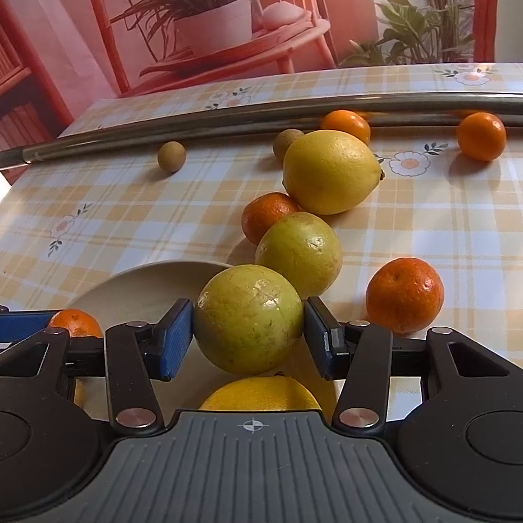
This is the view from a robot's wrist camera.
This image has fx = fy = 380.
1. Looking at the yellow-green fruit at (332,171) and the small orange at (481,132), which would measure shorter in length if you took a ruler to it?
the small orange
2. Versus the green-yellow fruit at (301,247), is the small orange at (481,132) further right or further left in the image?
right
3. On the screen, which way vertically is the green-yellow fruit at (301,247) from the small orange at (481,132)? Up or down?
down
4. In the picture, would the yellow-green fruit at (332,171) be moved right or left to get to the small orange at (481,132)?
right
